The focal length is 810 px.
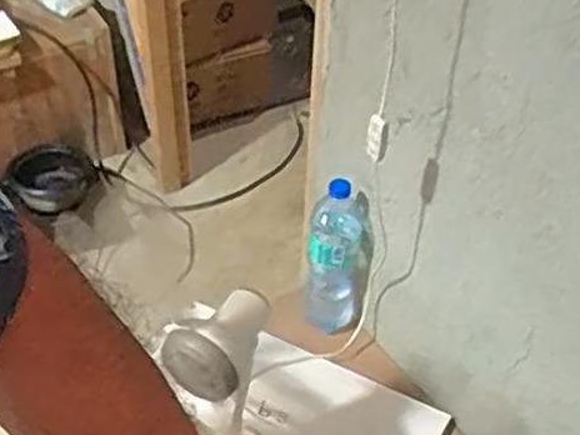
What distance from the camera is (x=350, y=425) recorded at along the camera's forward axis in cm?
113.4

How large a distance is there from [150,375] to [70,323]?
0.146 ft

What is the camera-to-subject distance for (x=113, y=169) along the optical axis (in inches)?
87.55

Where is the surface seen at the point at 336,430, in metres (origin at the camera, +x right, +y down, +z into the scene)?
(0.067, 0.304, 1.127)

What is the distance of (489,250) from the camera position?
98.2 cm

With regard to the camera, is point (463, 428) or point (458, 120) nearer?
point (458, 120)

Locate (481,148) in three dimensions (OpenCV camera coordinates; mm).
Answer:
(217, -76, 940)

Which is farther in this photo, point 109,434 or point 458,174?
point 458,174

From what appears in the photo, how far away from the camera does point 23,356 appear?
0.360 m

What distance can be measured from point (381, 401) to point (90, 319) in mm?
848

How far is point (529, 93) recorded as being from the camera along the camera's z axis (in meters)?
0.840

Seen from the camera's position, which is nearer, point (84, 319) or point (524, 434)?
point (84, 319)

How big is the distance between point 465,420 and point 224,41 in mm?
1416

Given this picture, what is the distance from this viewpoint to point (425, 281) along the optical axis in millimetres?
1115

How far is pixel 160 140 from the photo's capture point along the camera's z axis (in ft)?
6.903

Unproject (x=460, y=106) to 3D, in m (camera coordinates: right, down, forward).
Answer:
(0.192, -0.121, 0.938)

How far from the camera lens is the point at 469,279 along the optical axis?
1037 millimetres

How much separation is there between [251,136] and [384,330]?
3.752ft

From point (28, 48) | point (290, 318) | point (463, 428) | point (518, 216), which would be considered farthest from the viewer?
point (28, 48)

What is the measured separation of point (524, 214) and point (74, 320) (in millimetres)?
643

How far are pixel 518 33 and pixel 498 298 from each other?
1.079 ft

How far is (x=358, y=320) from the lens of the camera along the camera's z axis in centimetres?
127.4

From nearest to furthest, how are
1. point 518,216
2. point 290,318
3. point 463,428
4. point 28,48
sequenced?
1. point 518,216
2. point 463,428
3. point 290,318
4. point 28,48
